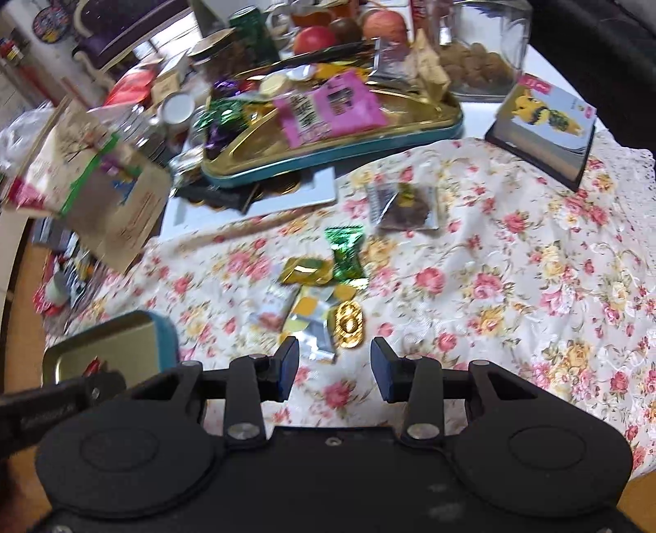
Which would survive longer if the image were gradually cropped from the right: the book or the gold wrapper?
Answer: The gold wrapper
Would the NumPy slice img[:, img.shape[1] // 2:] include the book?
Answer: Yes
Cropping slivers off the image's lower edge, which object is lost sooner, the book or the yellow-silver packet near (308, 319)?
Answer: The yellow-silver packet
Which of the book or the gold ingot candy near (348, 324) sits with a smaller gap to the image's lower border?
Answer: The gold ingot candy
